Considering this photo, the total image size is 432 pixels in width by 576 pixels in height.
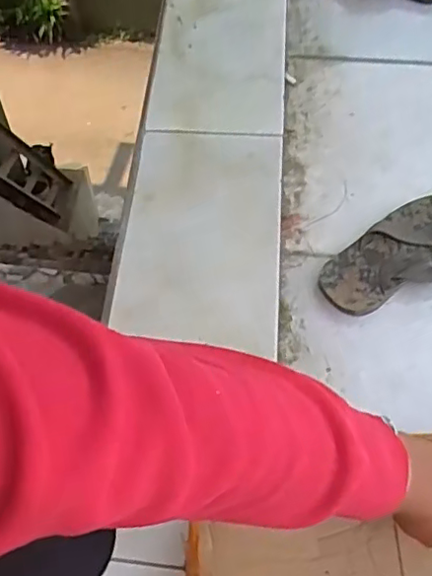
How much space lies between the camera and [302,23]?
1007mm

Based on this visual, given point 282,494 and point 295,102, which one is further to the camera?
point 295,102

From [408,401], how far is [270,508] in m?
0.415

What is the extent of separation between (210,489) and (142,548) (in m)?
0.369

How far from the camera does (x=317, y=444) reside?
32.5cm

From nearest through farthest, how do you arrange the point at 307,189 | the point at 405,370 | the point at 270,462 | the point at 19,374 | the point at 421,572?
the point at 19,374 < the point at 270,462 < the point at 421,572 < the point at 405,370 < the point at 307,189

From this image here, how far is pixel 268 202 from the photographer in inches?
29.53

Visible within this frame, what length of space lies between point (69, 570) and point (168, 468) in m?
0.146

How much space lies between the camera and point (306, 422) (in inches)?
12.57

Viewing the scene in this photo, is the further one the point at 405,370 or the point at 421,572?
the point at 405,370

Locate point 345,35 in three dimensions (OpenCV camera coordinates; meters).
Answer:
(0.215, -0.422, 1.007)

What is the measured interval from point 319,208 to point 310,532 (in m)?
0.423

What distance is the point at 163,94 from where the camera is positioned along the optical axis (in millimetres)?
866

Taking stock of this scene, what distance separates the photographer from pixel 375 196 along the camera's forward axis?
0.846 metres

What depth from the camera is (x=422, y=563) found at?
0.606m

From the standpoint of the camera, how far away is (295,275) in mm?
782

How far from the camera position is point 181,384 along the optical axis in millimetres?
284

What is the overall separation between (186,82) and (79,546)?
26.73 inches

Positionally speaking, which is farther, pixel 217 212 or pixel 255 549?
pixel 217 212

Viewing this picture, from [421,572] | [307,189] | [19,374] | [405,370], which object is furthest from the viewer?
[307,189]

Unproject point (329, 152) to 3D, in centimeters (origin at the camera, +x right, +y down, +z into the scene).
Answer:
(16.5, -19.7, 87.8)

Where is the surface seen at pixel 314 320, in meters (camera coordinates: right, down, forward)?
(0.121, 0.040, 0.751)

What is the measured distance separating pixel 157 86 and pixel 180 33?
157 mm
